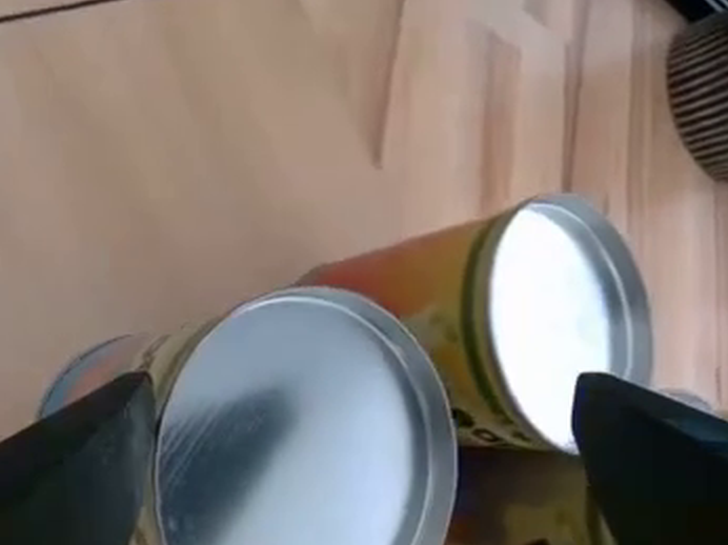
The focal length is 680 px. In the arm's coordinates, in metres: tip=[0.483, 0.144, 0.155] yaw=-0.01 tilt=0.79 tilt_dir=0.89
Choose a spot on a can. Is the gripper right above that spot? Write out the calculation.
Can: at (304, 457)
Going straight down, the gripper lands at: (302, 402)
Gap right in the picture ≈ 0.001 m
Gap up in the picture ≈ -0.010 m
Picture right, in the arm's axes = (cos(yaw), sin(yaw)) = (cos(-0.01), sin(-0.01)) = (1.000, -0.010)
Picture up, in the arm's axes = (-sin(yaw), cos(yaw)) = (0.010, 1.000)
Move = gap right · picture right + gap up · picture up = 0.001 · (1.000, -0.010) + (-0.010) · (0.010, 1.000) = (0.001, -0.010) m
Target = tip + move = (0.483, 0.144) + (0.001, -0.010) = (0.484, 0.134) m
Distance to move = √(0.001² + (-0.010)²) = 0.010 m
Lined up (within 0.02 m)? 0.010 < 0.02, so yes
